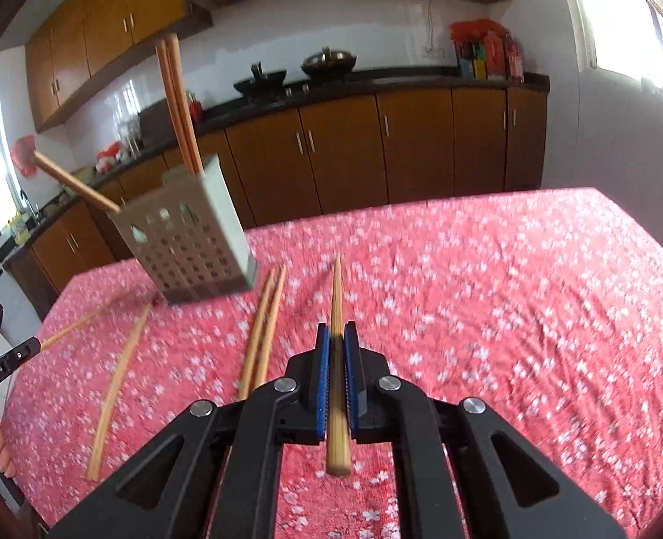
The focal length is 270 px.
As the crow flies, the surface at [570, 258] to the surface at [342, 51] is 144.9 centimeters.
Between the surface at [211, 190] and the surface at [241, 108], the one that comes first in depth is the surface at [211, 190].
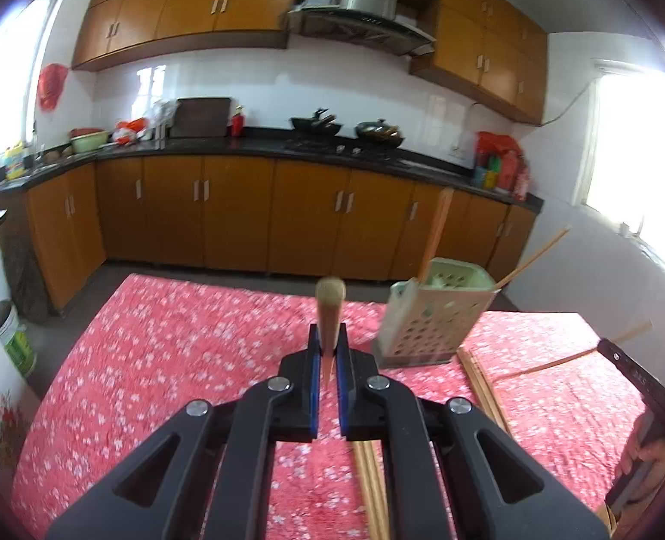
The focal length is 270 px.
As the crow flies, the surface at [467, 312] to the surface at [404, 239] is 128.8 centimeters.
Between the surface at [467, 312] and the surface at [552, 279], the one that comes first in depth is the surface at [467, 312].
